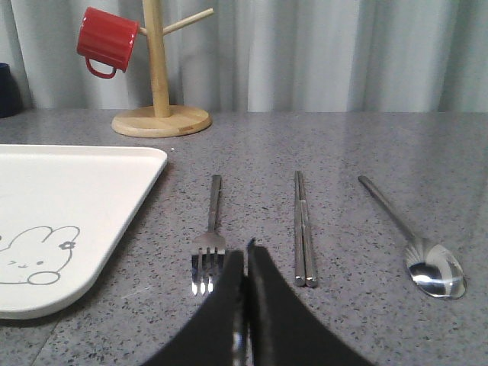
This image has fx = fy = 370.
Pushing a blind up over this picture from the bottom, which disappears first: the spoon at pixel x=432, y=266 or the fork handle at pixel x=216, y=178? the spoon
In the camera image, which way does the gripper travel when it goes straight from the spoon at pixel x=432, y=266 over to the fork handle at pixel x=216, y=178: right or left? left
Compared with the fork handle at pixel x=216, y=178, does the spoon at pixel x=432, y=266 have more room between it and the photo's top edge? yes
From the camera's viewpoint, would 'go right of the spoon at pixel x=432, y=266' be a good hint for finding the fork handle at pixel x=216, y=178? no
